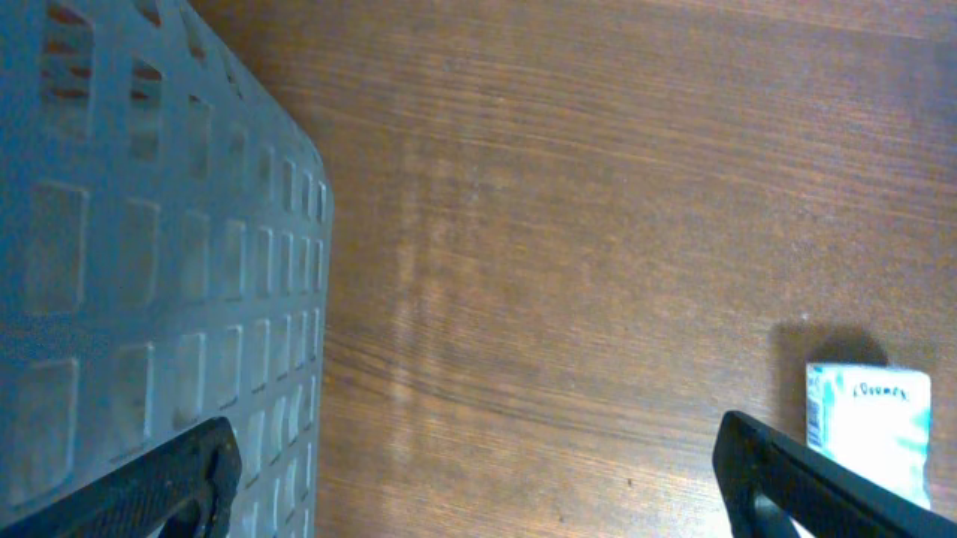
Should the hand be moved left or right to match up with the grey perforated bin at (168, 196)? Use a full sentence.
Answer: To reach the grey perforated bin at (168, 196), the hand has to go left.
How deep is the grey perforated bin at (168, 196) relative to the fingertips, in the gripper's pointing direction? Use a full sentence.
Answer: The axial distance from the jaws to the grey perforated bin at (168, 196) is 0.055 meters.
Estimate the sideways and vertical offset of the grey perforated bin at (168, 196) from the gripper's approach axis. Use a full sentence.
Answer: To line the gripper up with the grey perforated bin at (168, 196) in its own frame, it should move 0.084 meters left and 0.033 meters up.
